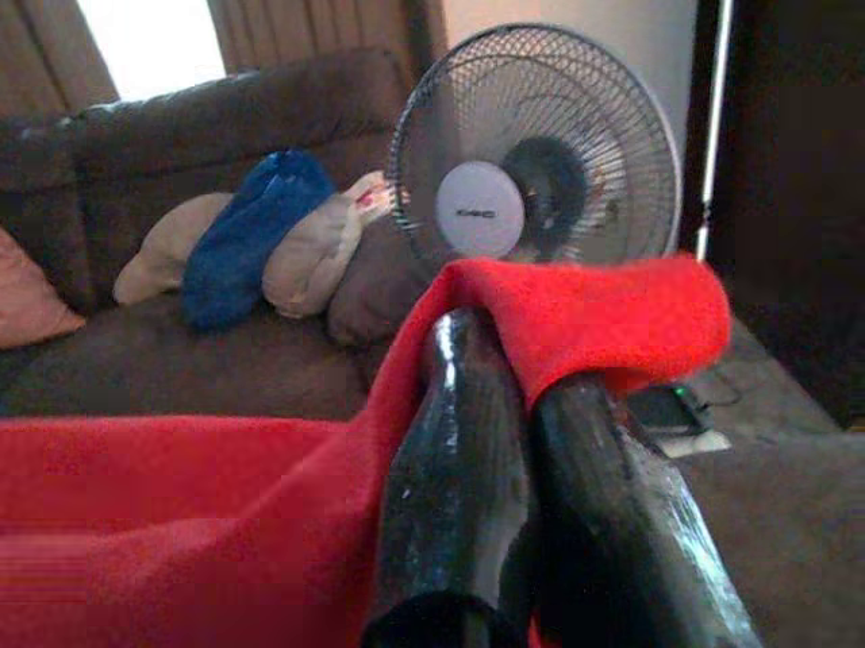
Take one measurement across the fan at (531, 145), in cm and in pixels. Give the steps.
Physical size ~ 30.6 cm
Edges: (391, 152), (671, 139)
Size in pixels = sqrt((671 - 391)**2 + (152 - 139)**2) = 280 px
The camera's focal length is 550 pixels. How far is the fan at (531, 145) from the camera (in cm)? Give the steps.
Depth = focal length * physical size / size in pixels = 550 * 30.6 / 280 = 60.1 cm
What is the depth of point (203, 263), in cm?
100.1
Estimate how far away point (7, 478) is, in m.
0.124
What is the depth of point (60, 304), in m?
1.241
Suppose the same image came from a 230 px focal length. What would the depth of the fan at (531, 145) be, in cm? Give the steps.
Depth = focal length * physical size / size in pixels = 230 * 30.6 / 280 = 25.1 cm
